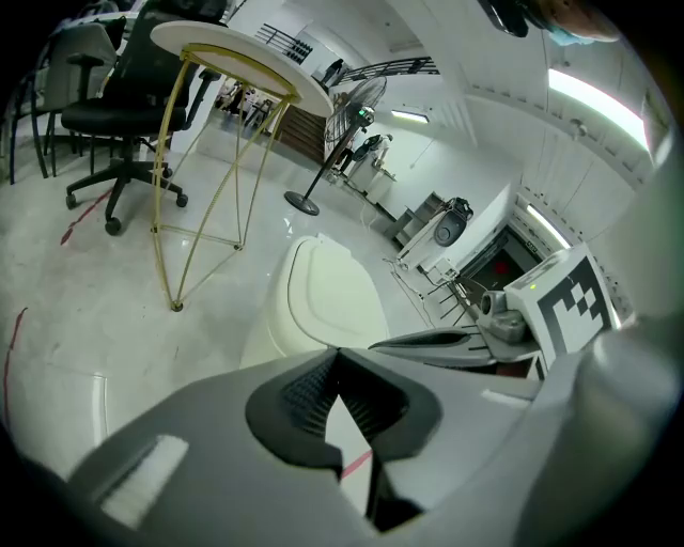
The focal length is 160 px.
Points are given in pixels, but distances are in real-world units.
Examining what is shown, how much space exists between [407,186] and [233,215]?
3.62 m

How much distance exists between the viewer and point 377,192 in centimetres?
349.1

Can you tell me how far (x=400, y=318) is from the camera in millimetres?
1201

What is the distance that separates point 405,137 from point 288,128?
9.597 feet

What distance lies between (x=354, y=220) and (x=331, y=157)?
123.7 centimetres

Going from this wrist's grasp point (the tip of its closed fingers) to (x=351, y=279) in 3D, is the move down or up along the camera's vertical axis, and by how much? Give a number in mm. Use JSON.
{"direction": "up", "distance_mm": 36}

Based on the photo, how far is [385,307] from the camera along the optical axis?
3.897ft

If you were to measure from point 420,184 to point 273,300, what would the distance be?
12.814 feet

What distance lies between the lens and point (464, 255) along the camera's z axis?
10.789ft

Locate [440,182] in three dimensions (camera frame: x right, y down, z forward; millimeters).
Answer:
(2069, -1812, 2711)

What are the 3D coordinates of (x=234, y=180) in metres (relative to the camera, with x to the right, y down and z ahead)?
(-0.895, -0.778, 1.122)

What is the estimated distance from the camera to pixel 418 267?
9.603ft

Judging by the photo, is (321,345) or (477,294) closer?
(321,345)

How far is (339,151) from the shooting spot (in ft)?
4.35

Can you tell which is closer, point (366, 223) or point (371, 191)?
point (366, 223)

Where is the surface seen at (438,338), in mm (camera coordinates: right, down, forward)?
(93, 63, 130)

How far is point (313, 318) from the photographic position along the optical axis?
0.633 feet

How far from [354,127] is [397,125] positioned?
397.2 centimetres

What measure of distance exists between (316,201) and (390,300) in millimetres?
1578

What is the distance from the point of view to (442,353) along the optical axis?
0.10 metres

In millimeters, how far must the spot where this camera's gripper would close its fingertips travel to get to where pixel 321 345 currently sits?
80

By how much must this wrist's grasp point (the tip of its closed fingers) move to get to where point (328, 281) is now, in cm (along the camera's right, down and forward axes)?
(-2.6, -3.5, 15.8)

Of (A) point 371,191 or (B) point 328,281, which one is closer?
(B) point 328,281

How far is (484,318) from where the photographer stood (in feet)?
0.39

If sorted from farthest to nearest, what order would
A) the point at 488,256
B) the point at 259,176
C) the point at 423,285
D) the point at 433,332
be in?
the point at 488,256 > the point at 423,285 > the point at 259,176 > the point at 433,332

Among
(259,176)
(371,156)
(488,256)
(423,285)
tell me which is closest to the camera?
(259,176)

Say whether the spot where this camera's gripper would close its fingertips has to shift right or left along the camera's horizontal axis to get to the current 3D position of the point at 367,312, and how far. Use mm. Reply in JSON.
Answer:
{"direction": "right", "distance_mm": 40}
